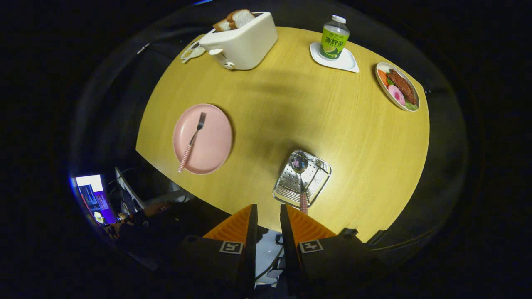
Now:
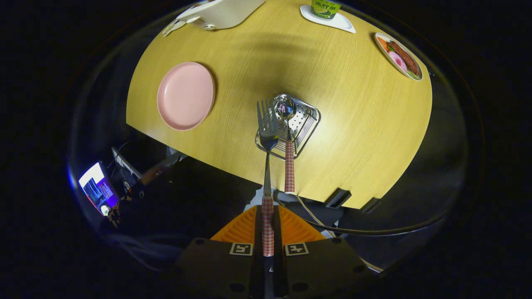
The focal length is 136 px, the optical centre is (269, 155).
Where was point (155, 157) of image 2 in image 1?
[156, 187]
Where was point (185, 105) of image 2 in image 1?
[200, 148]
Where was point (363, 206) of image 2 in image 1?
[370, 239]
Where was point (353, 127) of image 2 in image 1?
[358, 173]
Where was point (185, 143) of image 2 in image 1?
[196, 185]
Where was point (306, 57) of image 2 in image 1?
[317, 108]
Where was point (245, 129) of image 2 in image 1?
[259, 179]
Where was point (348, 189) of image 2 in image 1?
[354, 228]
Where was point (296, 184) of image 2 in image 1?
hidden
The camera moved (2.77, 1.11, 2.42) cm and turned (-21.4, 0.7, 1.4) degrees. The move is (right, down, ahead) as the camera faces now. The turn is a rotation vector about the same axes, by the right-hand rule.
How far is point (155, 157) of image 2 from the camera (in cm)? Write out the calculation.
Match in image 1: (156, 187)
Lens distortion: too large to triangulate
Depth by eye ≈ 119.5 cm
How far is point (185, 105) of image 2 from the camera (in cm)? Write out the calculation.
Match in image 1: (200, 148)
Lens distortion: too large to triangulate
Depth by eye ≈ 29.3 cm
